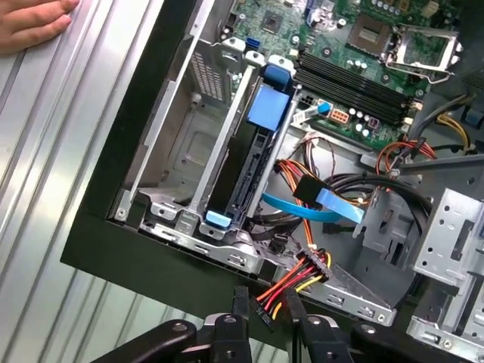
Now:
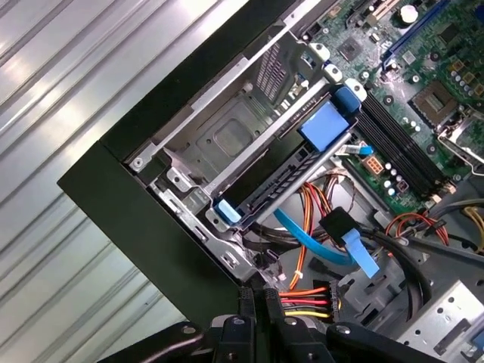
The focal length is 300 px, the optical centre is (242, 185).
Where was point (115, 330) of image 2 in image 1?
out of view
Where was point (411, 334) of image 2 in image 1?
[425, 254]
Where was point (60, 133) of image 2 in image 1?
[51, 213]
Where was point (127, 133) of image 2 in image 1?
[100, 192]
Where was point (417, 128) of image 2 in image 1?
[364, 65]
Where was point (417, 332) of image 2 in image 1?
[430, 249]
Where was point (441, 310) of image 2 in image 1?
[442, 221]
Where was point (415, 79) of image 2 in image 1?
[342, 22]
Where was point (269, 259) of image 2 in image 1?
[280, 242]
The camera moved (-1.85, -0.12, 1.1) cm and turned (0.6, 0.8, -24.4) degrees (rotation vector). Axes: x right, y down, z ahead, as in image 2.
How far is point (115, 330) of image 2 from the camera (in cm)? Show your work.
Match in image 1: out of view, so can't triangulate
Depth by eye ≈ 35.0 cm
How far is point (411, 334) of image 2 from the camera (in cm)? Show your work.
Match in image 1: (425, 254)
Lens distortion: small
Corrected for the turn = (425, 254) rotated by (-0.6, -0.8, 24.4) degrees = (375, 325)
Parallax in x = 375 − 411 = -36 px
Pixels from centre = 375 − 242 = 133 px
Depth = (focal length × move right − pixels from centre × move ahead) ÷ parallax = (300 × (-1.85) − 133 × 1.1) ÷ (-36) = (-555 − 146.3) ÷ (-36) = -701.3 ÷ (-36) = 19.5 cm
